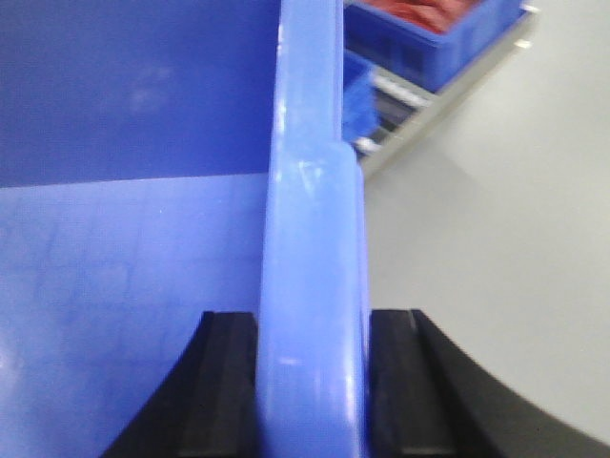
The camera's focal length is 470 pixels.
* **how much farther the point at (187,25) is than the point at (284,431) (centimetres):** 17
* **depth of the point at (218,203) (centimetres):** 33
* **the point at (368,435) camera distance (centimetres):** 9
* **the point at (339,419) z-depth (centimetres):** 9
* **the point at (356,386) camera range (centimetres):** 9
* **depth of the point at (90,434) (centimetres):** 25
